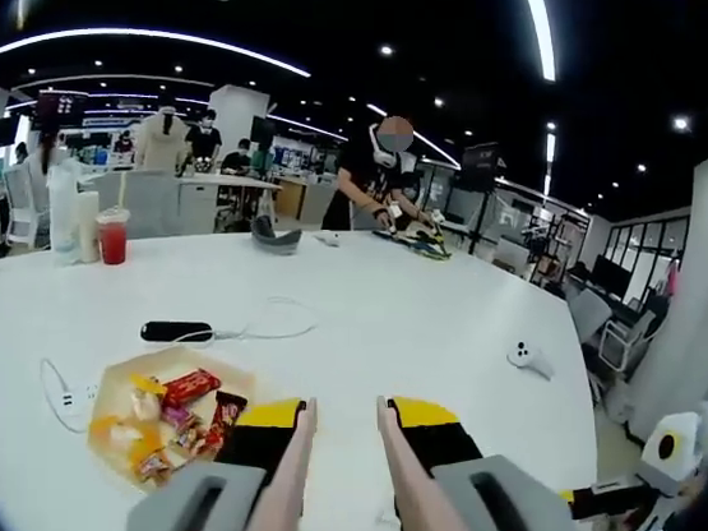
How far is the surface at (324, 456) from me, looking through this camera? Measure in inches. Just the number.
9.3
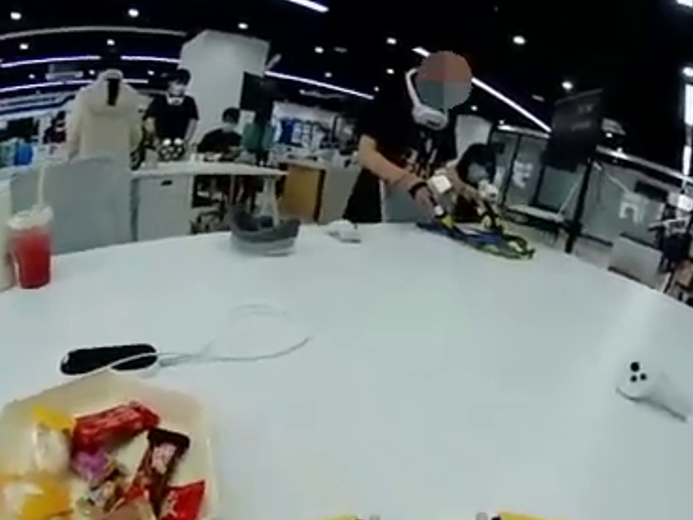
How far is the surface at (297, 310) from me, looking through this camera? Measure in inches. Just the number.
22.9
